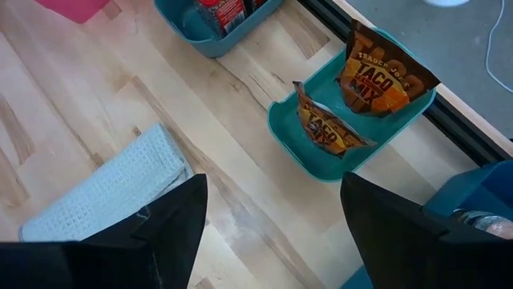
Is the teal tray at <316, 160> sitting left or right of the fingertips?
right
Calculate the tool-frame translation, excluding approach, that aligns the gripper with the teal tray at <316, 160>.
6.1 centimeters to the right, then 7.3 centimeters down
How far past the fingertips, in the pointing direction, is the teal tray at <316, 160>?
18.8 centimeters
